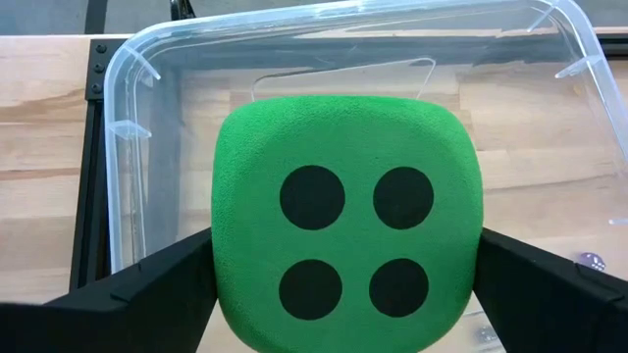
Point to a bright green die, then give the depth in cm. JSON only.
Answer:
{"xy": [349, 225], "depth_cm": 8.6}

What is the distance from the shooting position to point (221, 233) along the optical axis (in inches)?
3.32

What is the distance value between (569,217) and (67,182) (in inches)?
18.36

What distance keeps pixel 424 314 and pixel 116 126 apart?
0.148 m

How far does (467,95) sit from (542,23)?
14.5cm

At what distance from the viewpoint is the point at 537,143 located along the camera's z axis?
1.041 ft

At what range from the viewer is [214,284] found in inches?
3.65

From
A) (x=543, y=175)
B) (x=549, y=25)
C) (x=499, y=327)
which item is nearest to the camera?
(x=499, y=327)

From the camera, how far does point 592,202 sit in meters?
0.307

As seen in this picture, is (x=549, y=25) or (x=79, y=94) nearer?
(x=549, y=25)

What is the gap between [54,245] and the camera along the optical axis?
26.7cm

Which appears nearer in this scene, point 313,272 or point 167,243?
point 313,272

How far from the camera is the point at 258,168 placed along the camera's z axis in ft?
0.272

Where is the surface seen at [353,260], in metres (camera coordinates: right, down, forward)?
(0.010, 0.022, 0.087)

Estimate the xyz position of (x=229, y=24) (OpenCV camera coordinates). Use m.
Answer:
(-0.045, -0.080, 0.164)

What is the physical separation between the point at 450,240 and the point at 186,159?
0.262 m

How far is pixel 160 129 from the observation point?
0.969ft

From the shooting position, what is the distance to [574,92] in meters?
0.333
